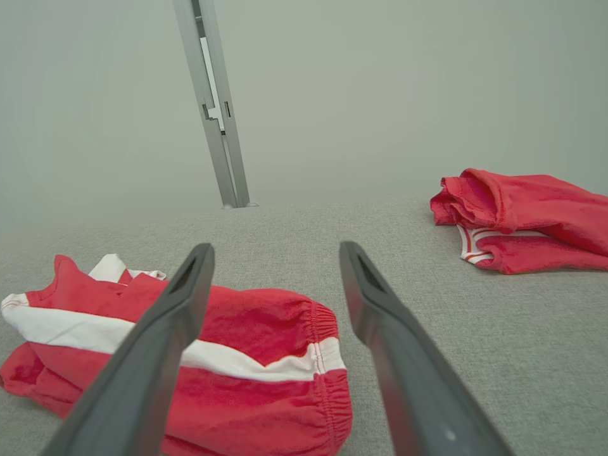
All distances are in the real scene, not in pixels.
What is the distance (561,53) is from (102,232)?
941 millimetres

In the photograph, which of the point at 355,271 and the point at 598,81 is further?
the point at 598,81

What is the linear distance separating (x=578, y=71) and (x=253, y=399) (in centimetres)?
89.5

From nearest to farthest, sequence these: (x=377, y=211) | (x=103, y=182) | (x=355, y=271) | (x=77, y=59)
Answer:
(x=355, y=271) → (x=377, y=211) → (x=77, y=59) → (x=103, y=182)

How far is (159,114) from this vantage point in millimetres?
716

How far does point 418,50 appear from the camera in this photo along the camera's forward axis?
2.192 ft

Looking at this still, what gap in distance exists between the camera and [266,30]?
0.642 metres

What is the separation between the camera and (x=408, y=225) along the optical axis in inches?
15.79

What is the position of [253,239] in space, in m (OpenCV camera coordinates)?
(-0.065, 0.014, 0.393)

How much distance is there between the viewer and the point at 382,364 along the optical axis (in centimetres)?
7.6

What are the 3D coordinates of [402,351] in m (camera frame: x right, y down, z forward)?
(0.022, 0.028, 0.073)

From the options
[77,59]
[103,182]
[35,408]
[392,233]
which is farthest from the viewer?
[103,182]

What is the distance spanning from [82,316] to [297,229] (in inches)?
10.16

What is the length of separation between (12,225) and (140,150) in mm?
533

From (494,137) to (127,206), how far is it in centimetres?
93.9

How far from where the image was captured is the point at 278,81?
0.690 m

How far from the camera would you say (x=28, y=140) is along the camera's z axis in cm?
73.5

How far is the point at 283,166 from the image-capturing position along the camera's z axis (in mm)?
786

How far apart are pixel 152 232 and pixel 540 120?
0.837 m

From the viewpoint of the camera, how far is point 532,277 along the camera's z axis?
304mm

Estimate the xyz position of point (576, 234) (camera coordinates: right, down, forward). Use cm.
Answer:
(24.8, 0.5, 31.1)

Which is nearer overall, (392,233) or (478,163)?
(392,233)

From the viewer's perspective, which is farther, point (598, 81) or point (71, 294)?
point (598, 81)
